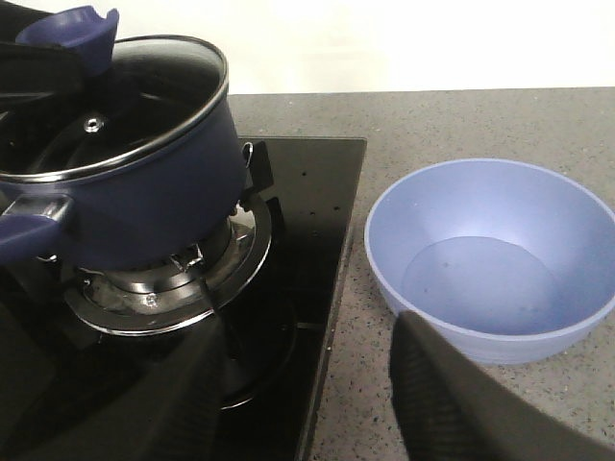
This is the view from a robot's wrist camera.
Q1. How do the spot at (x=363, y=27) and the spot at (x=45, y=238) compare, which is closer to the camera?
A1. The spot at (x=45, y=238)

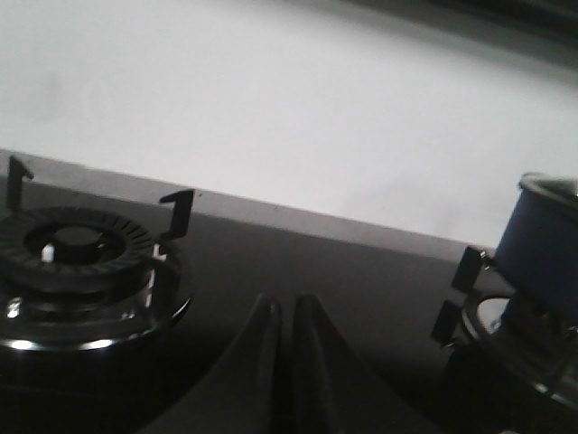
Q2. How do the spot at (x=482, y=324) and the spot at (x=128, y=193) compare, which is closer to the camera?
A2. The spot at (x=482, y=324)

